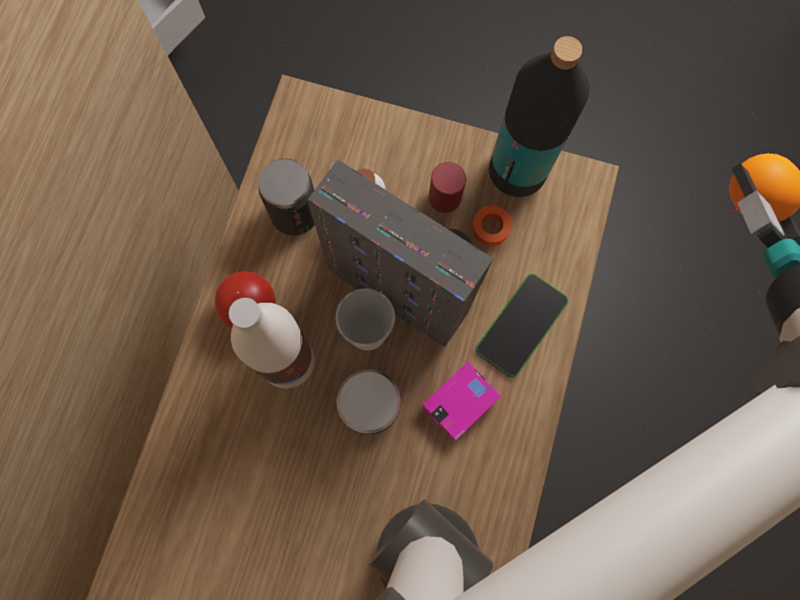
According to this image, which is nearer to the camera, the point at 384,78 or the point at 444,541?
the point at 444,541

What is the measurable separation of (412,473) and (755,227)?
1.737 ft

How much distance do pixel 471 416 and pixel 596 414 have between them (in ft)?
2.934

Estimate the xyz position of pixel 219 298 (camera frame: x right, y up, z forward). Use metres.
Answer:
(-0.239, 0.002, 0.950)

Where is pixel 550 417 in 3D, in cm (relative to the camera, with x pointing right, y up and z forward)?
(20.6, -16.1, 98.3)

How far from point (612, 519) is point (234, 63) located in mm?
1793

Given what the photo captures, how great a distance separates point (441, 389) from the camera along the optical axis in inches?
37.89

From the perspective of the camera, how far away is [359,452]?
0.969m

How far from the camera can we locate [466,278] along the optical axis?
75.0 cm

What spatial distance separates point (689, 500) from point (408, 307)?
0.500 metres

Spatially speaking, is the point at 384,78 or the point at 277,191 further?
the point at 384,78

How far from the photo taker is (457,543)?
2.693 ft

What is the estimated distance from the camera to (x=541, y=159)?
0.935 metres

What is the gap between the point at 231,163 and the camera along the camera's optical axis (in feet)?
6.228

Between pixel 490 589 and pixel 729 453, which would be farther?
pixel 729 453

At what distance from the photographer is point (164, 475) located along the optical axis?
958 millimetres

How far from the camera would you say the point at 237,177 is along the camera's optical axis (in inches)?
74.37
